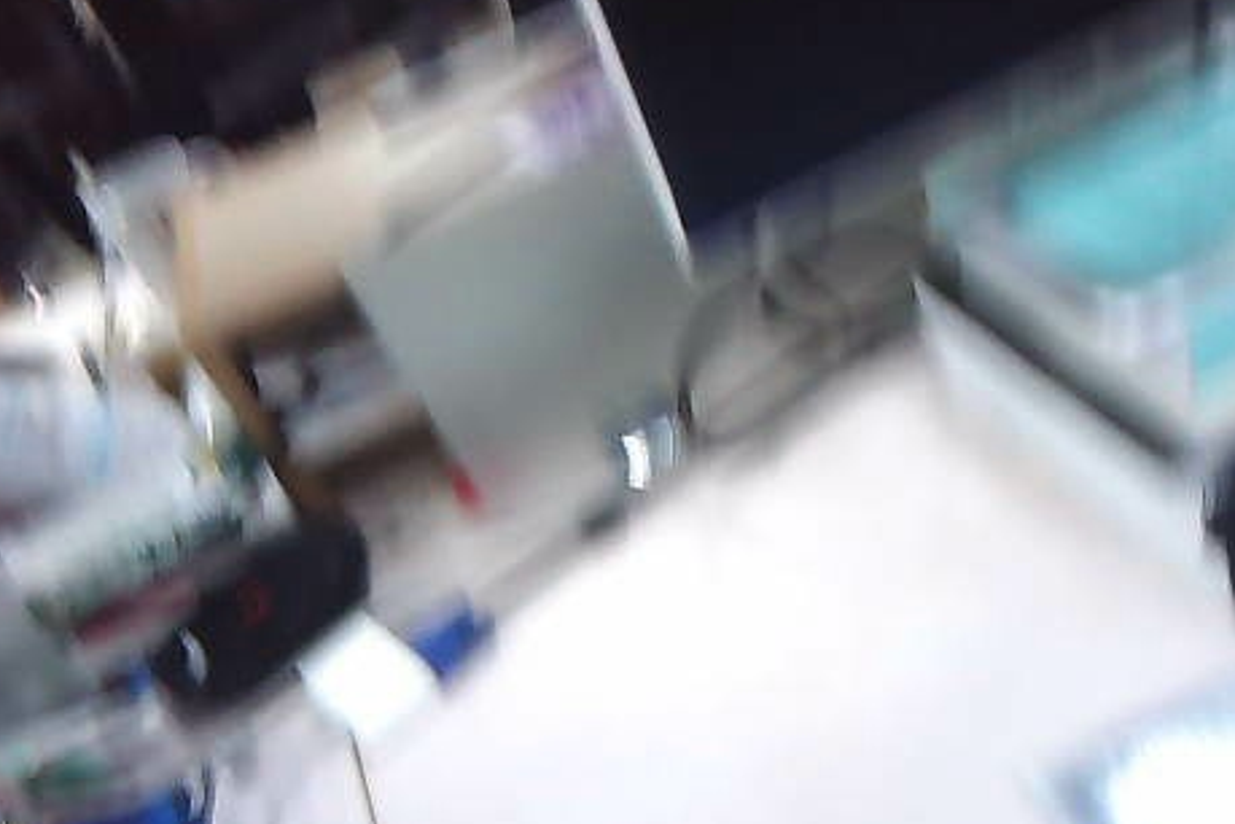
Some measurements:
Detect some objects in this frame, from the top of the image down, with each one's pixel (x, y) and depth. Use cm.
1. gray panel: [534, 324], 55.9 cm
2. black cable: [838, 329], 61.8 cm

